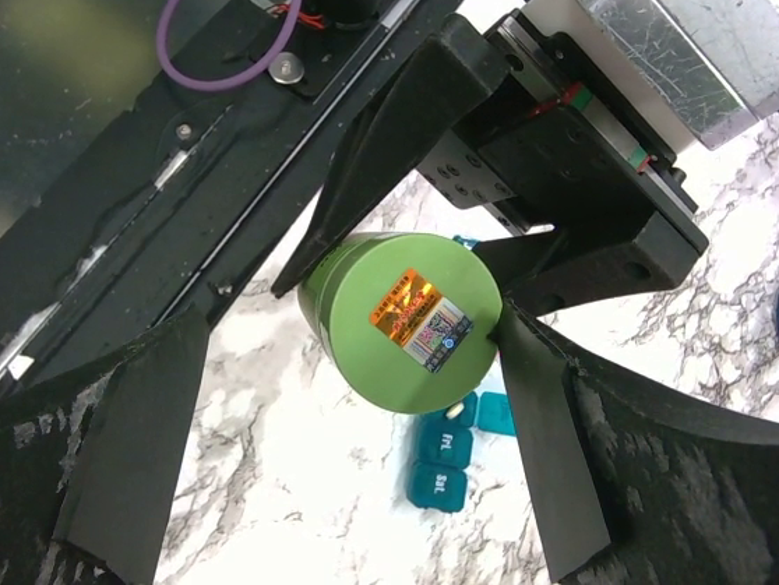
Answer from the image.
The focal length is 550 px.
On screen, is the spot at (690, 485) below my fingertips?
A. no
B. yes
B.
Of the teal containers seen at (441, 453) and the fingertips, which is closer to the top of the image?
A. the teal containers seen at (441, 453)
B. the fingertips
B.
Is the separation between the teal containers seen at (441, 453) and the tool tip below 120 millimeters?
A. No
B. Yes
A.
